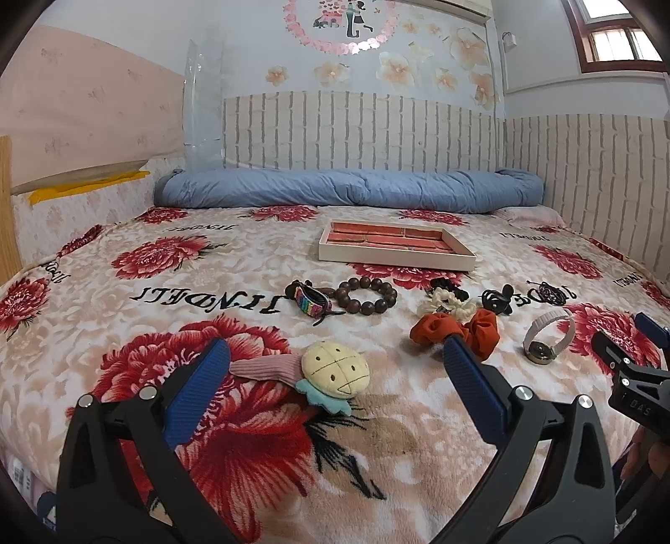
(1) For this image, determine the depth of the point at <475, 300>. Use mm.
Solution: 381 mm.
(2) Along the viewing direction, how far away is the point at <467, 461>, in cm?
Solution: 13.2 cm.
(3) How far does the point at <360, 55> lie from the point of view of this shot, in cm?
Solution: 115.4 cm.
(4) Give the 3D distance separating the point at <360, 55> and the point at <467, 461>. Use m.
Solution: 1.730 m.
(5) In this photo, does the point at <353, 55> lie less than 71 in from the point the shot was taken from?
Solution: Yes.
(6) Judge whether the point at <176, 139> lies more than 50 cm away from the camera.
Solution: Yes.
